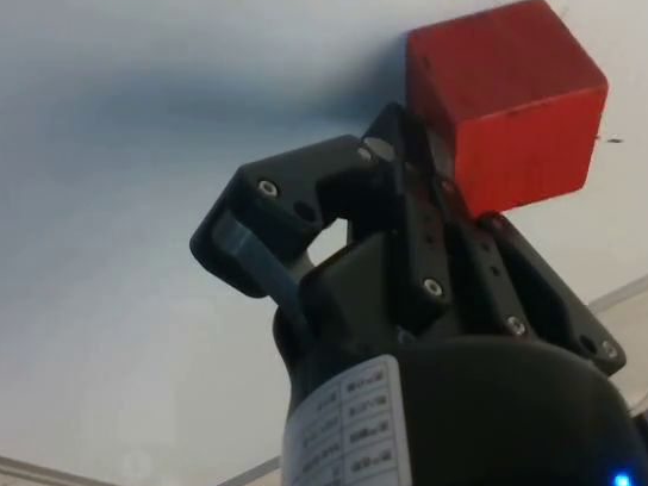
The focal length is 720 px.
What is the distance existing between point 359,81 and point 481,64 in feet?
0.163

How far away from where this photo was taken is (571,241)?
0.399m

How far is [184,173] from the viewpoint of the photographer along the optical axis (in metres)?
0.284

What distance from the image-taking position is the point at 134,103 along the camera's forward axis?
25.2 cm

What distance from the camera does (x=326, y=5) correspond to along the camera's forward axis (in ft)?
0.795

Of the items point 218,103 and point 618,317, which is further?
point 618,317

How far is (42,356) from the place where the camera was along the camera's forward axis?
1.159 ft

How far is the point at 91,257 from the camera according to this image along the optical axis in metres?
0.308

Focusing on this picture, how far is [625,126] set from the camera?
0.334 meters

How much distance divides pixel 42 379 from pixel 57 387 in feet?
0.041

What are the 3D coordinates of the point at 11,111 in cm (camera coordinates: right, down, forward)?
(-10.4, -4.4, 24.0)

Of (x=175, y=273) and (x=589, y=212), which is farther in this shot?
(x=589, y=212)

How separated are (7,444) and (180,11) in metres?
0.294

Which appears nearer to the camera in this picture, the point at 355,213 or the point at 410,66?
the point at 355,213

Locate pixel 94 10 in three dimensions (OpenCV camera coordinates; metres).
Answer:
(-0.070, -0.071, 0.221)

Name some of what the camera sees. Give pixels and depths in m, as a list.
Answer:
- cube (506, 98): 0.222 m

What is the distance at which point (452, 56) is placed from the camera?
0.812 feet

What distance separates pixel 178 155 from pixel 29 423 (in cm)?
21.1
